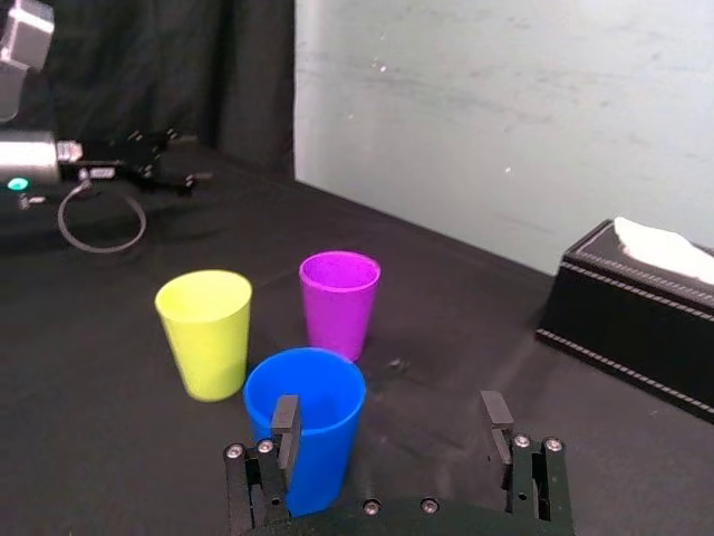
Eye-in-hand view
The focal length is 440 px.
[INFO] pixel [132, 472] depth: 10.7 inches.
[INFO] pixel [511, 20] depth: 28.2 inches.
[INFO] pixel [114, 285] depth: 17.9 inches.
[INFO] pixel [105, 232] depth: 21.8 inches.
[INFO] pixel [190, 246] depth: 21.4 inches.
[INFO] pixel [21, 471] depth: 10.5 inches.
